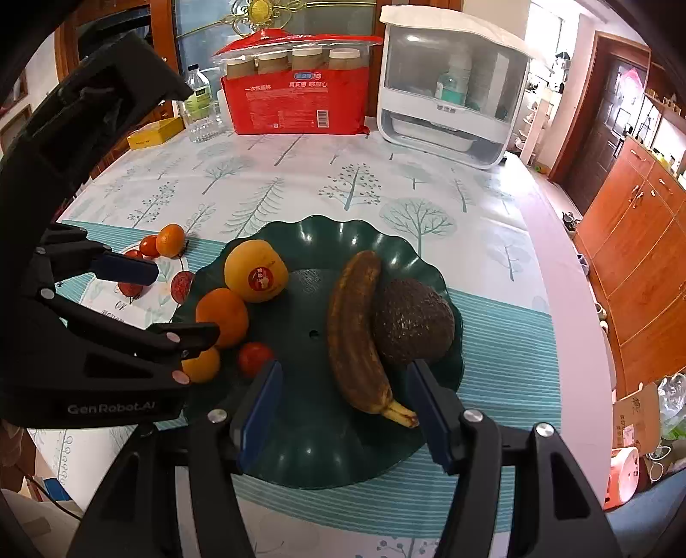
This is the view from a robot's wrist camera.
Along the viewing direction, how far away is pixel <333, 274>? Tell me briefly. Pixel <333, 274> has a depth from the camera of 24.9 cm.
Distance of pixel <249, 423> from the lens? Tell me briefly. The distance from the camera to pixel <249, 423> is 7.2 cm.
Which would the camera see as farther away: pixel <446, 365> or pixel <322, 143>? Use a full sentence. Comparing how far pixel <446, 365> and pixel <322, 143> are from the camera, the farther is pixel <322, 143>.
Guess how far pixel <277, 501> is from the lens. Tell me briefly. The picture puts pixel <277, 501> at a depth of 14.3 cm.
